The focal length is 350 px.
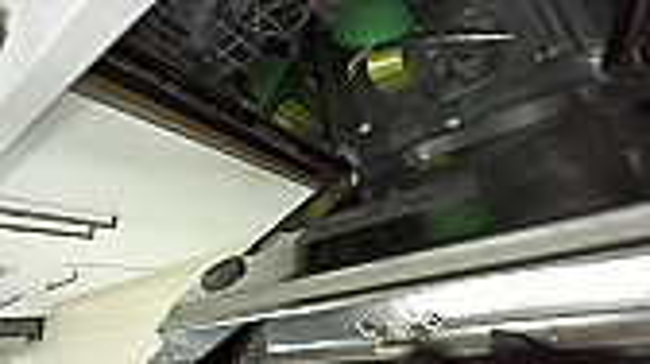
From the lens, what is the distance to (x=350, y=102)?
851mm

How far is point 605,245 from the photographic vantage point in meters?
0.193

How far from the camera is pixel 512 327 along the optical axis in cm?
21.8

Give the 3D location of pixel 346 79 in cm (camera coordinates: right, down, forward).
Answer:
(5.4, -25.0, 85.0)

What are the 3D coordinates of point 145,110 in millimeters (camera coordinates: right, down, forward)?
(-253, -101, 493)

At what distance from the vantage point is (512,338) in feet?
0.378

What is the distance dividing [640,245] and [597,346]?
0.063m

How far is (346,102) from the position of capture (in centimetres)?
85.2

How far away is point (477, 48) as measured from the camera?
2.521ft

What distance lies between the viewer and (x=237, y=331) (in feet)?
0.372

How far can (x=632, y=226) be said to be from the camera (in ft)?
0.627

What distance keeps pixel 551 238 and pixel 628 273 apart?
0.039m

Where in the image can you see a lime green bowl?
(373,21)
